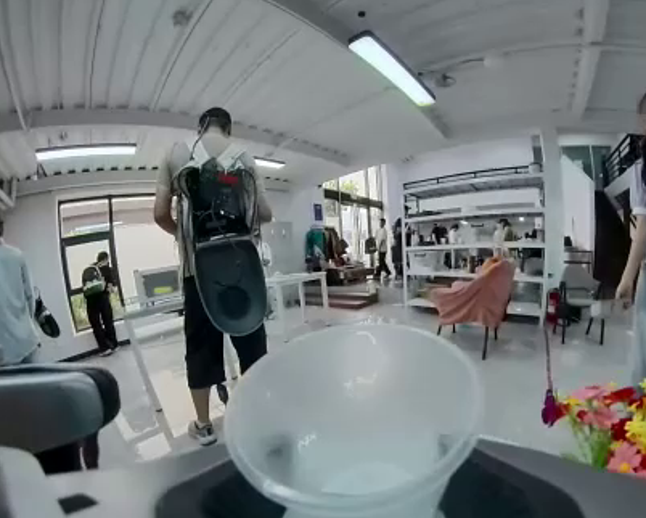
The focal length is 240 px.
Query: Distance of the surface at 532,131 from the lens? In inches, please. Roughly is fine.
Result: 103 in
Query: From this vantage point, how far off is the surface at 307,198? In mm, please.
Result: 6203 mm
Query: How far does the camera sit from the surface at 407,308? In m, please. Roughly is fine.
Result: 3.96 m
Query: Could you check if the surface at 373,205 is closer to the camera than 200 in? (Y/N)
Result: N
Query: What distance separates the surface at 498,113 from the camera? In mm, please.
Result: 2814 mm
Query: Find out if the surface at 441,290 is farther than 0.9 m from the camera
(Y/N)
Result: Y
